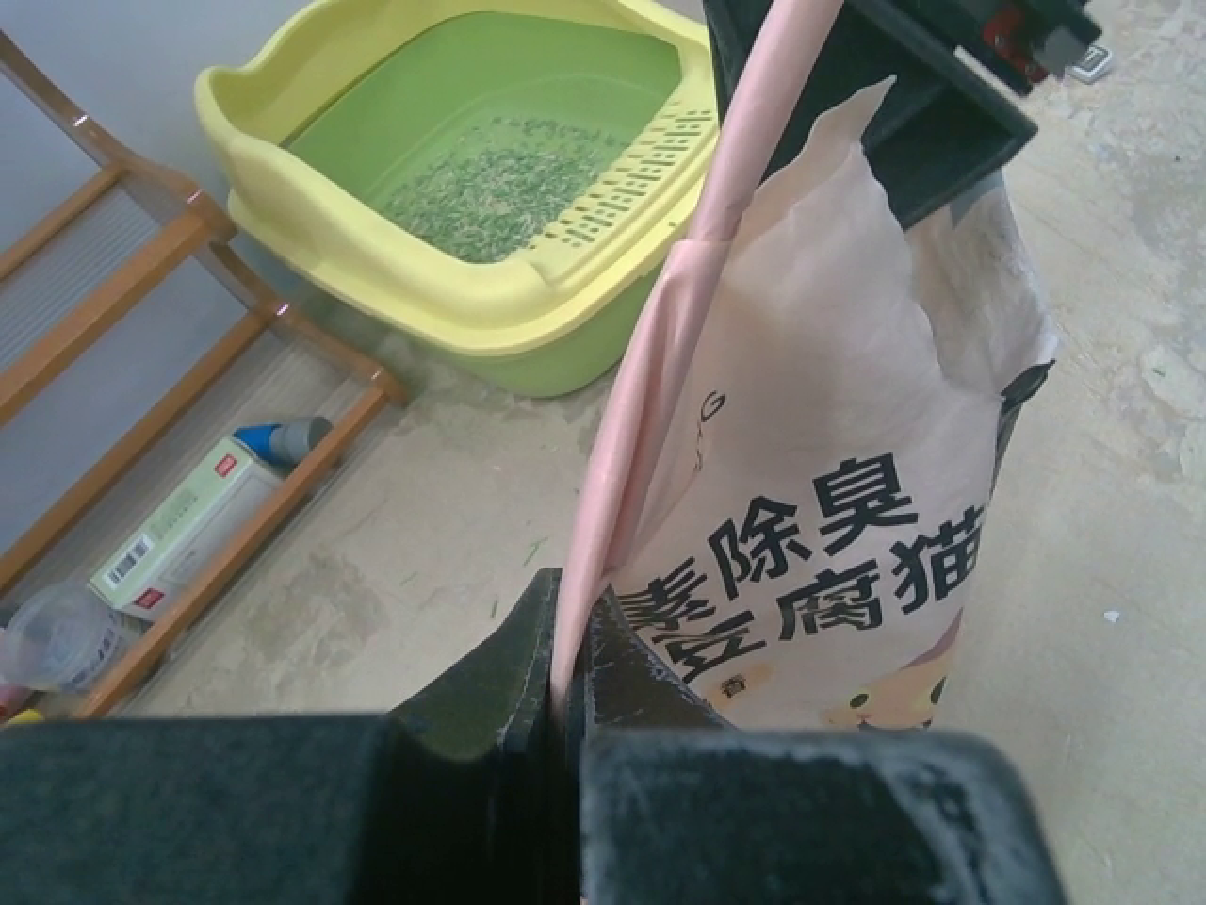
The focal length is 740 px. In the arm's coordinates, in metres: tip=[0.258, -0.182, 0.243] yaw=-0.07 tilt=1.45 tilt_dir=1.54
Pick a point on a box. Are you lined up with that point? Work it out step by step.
Box: pixel (185, 532)
Spot straight below the gripper: (740, 793)
Error right in the image ≈ -0.298 m
Error up in the image ≈ 0.146 m
Image right, in the arm's axes = (cos(yaw), sin(yaw)) = (cos(-0.07), sin(-0.07)) = (0.998, -0.070)
Image up, in the arm's axes = (-sin(yaw), cos(yaw)) = (0.070, 0.998)
Move = error right × image right + error up × image up = -0.298 × (0.998, -0.070) + 0.146 × (0.070, 0.998) = (-0.287, 0.167) m
Target = tip + move = (0.258, -0.182) + (-0.287, 0.167) = (-0.029, -0.015) m
Distance to move = √((-0.287)² + 0.167²) = 0.332 m
Lined up (within 0.02 m)? 0.332 ≥ 0.02, so no
